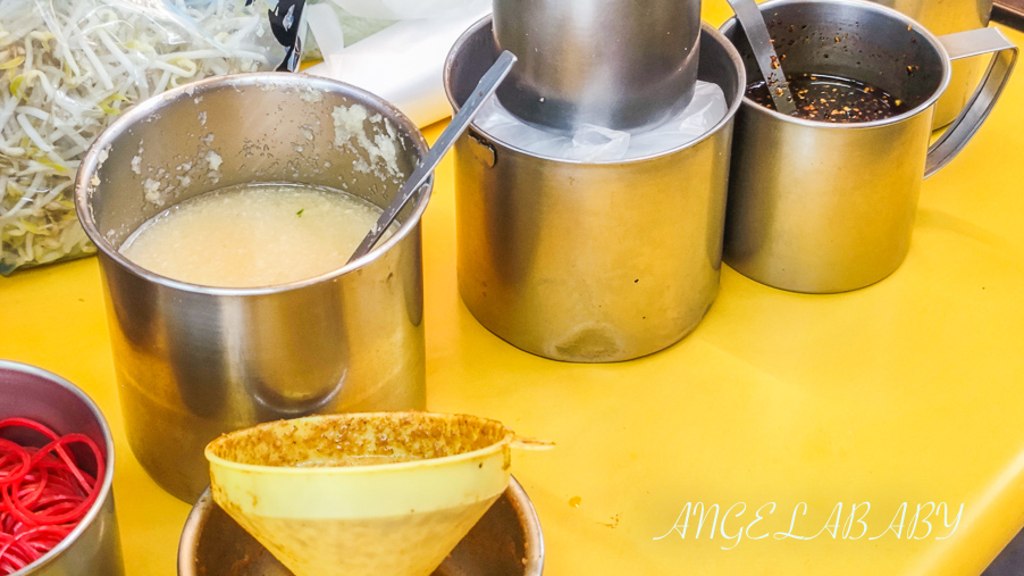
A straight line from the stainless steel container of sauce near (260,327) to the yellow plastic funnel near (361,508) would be 90 mm long.
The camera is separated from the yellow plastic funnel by 561 mm.
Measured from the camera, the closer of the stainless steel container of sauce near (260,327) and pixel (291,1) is the stainless steel container of sauce near (260,327).
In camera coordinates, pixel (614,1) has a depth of 679 mm.
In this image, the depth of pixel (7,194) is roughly 761 mm.
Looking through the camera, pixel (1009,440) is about 702 mm away.
